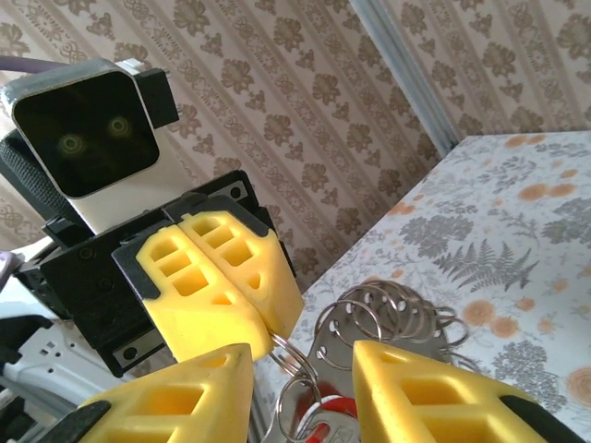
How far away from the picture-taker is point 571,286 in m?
0.417

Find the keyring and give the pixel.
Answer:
[307,369]

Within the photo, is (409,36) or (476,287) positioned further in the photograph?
(409,36)

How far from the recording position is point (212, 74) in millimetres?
715

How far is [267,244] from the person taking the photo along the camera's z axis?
13.2 centimetres

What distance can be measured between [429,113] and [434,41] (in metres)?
0.178

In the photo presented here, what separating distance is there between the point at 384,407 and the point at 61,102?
0.475ft

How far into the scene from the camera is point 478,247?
55.7 centimetres

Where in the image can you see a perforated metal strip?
(406, 323)

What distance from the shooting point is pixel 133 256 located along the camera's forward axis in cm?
13.6

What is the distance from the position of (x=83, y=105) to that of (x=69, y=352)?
15.88 inches

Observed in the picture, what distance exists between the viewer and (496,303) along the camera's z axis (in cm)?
46.4

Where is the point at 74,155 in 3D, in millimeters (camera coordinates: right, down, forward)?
(-90, -26, 144)

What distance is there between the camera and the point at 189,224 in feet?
0.485

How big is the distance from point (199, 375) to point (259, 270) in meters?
0.052

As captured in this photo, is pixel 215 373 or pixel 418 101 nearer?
pixel 215 373

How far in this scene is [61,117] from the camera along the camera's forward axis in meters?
0.134

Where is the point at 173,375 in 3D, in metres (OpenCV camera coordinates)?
(-0.025, 0.031, 0.072)

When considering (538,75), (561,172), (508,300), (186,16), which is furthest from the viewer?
(186,16)
